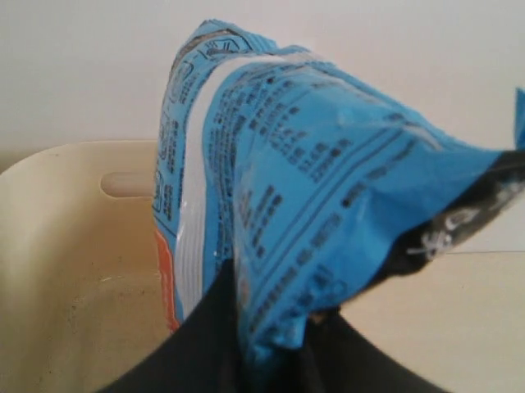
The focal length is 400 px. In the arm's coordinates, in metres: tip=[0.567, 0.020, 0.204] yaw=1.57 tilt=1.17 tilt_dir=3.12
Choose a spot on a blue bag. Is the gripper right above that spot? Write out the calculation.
Blue bag: pixel (312, 188)
Going straight down, the gripper lands at: (259, 286)
Error right in the picture ≈ 0.005 m
Error up in the picture ≈ -0.014 m, after correcting for the viewing angle (in raw pixels, the point is above the landing spot)
Picture right, in the arm's axes = (cos(yaw), sin(yaw)) = (cos(1.57), sin(1.57)) = (0.001, 1.000)
Picture up, in the arm's axes = (-sin(yaw), cos(yaw)) = (-1.000, 0.001)
Move = error right * picture right + error up * picture up = 0.005 * (0.001, 1.000) + (-0.014) * (-1.000, 0.001) = (0.014, 0.005) m
Goal = tip + move = (0.567, 0.020) + (0.014, 0.005) = (0.581, 0.025) m
Length of the move = sqrt(0.014^2 + 0.005^2) = 0.015 m
Lined up (within 0.02 m)? 0.015 < 0.02, so yes
